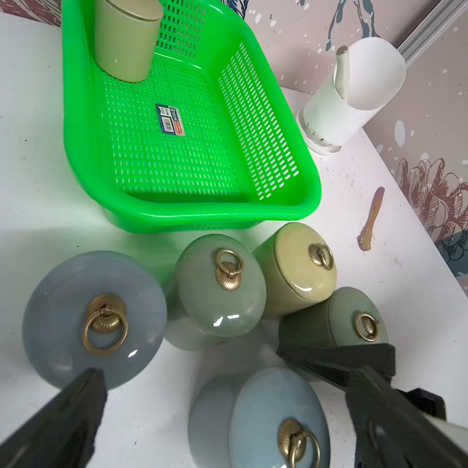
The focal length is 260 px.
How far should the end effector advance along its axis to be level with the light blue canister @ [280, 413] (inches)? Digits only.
1.6
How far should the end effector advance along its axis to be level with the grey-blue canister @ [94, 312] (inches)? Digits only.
2.0
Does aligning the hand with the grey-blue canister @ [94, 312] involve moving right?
no
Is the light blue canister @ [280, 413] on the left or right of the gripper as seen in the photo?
right
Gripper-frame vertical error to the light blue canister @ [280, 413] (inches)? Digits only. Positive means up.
-3.6
